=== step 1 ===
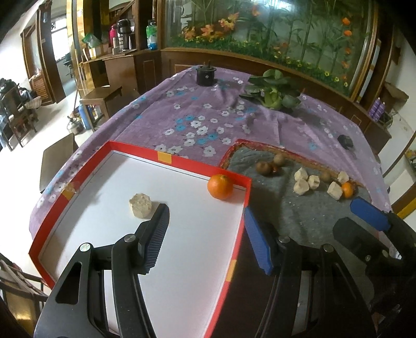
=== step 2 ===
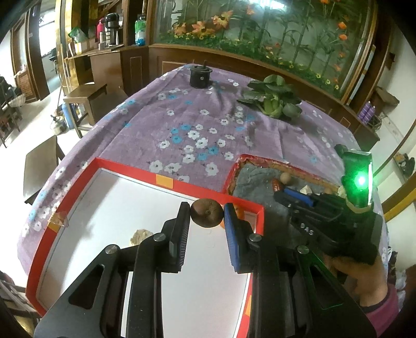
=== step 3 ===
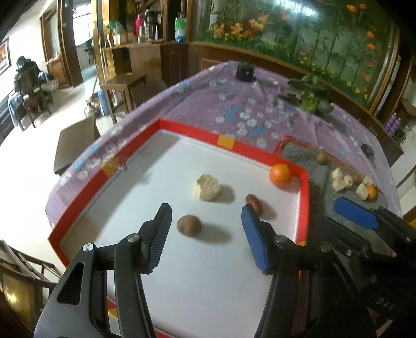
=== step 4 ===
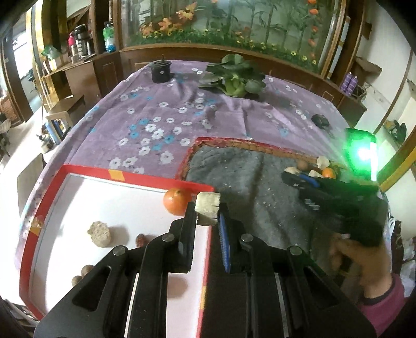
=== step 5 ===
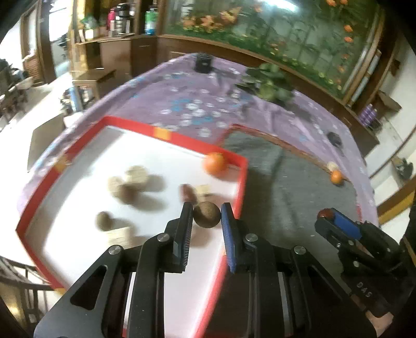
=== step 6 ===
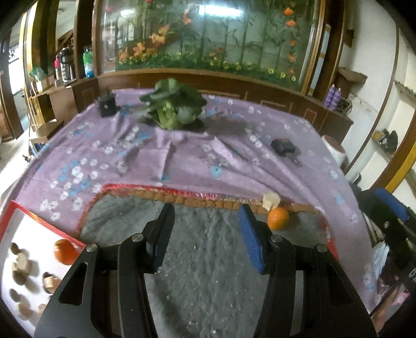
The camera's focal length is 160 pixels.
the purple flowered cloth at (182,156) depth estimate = 12.0 inches
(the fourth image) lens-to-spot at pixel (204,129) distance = 11.9 inches
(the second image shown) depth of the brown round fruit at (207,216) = 4.4 inches
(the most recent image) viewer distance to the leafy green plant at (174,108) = 12.7 inches
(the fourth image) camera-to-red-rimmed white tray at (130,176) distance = 7.8 inches
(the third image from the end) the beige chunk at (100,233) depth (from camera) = 5.7 inches
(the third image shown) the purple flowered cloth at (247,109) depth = 14.0 inches
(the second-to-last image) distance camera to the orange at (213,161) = 8.2 inches
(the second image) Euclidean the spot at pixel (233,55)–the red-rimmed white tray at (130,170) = 48.1 inches
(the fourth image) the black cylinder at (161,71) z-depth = 15.8 inches
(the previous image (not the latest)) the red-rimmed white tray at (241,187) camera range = 7.6 inches
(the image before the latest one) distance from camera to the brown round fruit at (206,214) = 4.6 inches
